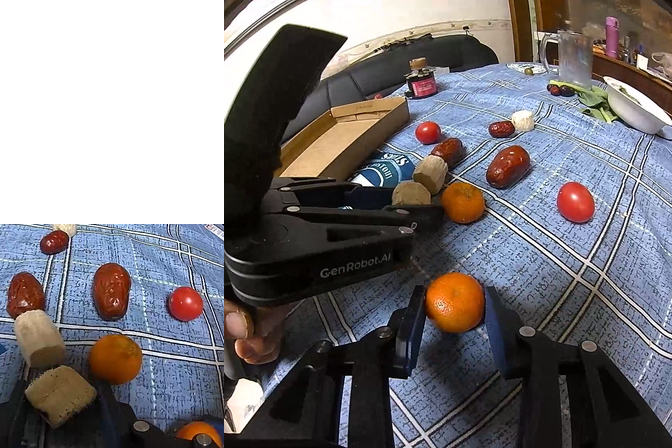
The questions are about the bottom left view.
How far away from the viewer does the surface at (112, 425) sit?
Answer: Depth: 8.4 cm.
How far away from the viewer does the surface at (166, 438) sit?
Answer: Depth: 7.6 cm.
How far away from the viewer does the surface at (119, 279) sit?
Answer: Depth: 16.0 cm.
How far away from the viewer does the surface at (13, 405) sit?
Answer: Depth: 8.7 cm.
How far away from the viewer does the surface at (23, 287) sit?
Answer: Depth: 13.6 cm.
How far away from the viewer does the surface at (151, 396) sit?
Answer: Depth: 14.1 cm.
